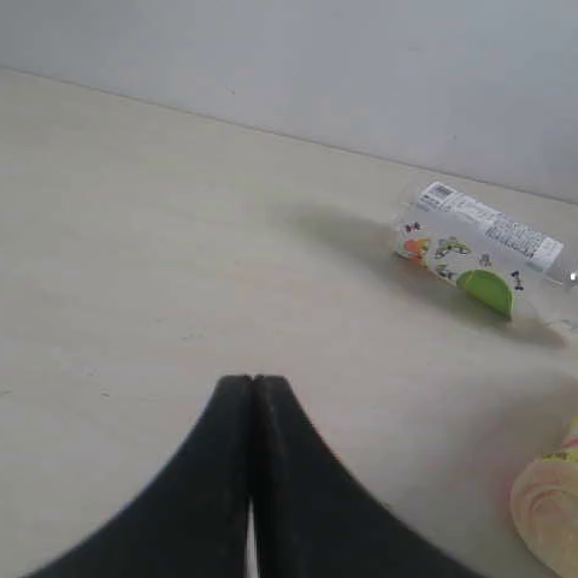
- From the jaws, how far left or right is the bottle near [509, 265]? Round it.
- My estimate is 19cm right.
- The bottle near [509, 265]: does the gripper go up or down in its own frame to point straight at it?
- Go down.
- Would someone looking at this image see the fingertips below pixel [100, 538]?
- No.
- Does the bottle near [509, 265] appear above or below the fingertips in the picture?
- The bottle near [509, 265] appears above the fingertips in the picture.
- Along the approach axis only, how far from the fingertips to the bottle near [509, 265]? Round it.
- 32cm ahead.
